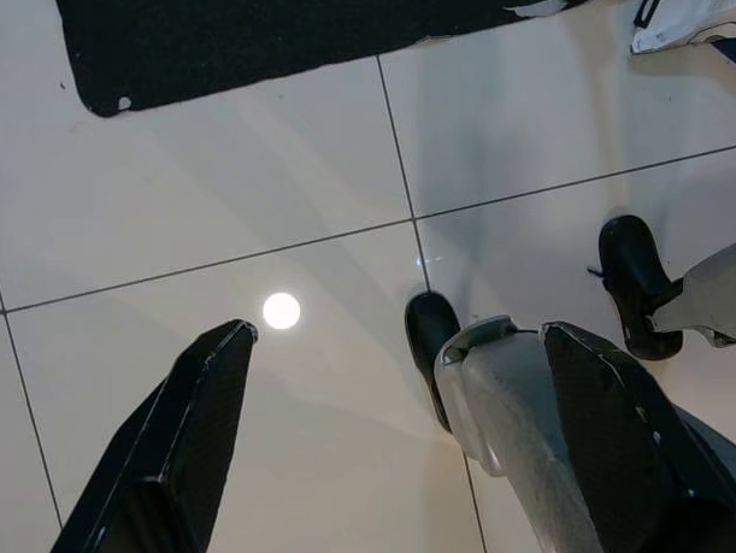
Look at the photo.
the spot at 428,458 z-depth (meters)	0.64
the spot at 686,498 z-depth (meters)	0.06
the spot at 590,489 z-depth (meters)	0.09
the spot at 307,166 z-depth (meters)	0.63
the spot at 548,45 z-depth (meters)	0.62
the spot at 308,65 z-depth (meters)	0.62
